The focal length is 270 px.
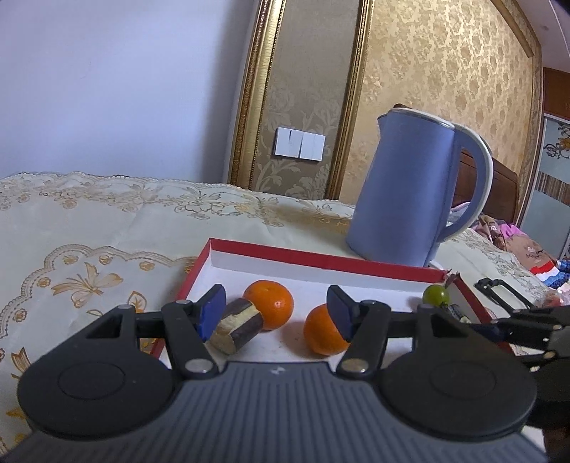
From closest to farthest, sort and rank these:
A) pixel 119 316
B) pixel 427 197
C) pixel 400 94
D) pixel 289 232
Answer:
pixel 119 316 → pixel 427 197 → pixel 289 232 → pixel 400 94

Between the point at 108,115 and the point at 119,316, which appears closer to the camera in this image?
the point at 119,316

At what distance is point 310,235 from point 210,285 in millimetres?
209

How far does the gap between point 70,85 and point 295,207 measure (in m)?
0.818

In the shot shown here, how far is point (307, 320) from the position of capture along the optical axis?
7.87 inches

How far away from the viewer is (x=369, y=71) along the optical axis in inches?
34.21

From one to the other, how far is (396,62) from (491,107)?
1.033 m

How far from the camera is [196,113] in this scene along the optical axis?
777 mm

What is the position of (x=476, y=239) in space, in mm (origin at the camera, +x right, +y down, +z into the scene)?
(568, 41, 601)

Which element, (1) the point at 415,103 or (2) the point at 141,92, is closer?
(2) the point at 141,92

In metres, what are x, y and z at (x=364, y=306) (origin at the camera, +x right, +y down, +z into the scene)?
(0.034, 0.032, 0.098)

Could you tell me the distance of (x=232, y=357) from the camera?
18.4 cm

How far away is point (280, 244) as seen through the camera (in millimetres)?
373

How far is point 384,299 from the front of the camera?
28.3 centimetres

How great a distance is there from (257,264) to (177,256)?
0.319ft

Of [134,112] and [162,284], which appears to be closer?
[162,284]

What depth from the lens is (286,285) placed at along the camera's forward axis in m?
0.282

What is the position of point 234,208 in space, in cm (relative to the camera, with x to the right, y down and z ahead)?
(-7.8, -2.9, 47.1)

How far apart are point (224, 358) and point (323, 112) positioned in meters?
0.827

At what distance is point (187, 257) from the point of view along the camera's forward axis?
30.3cm

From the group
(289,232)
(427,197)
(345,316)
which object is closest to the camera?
(345,316)

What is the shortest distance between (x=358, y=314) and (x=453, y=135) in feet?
1.098

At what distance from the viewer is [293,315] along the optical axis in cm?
24.0
